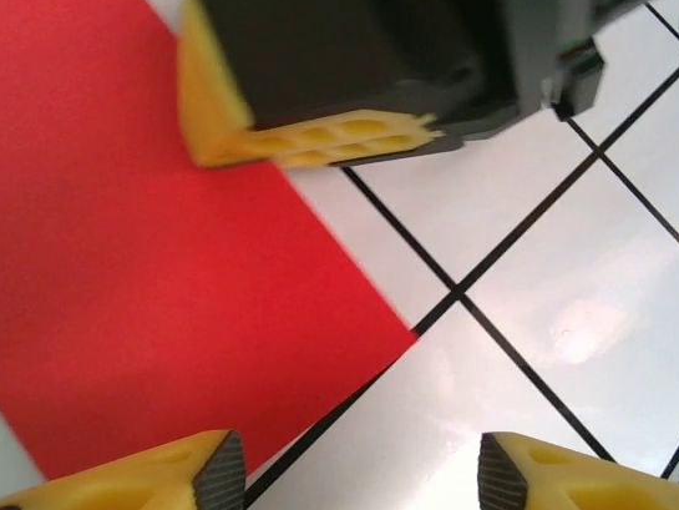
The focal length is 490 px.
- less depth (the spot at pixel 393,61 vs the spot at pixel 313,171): The spot at pixel 393,61.
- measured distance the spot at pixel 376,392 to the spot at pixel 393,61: 10.4 centimeters.
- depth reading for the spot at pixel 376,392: 15.7 centimeters.
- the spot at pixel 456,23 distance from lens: 8.9 centimeters.
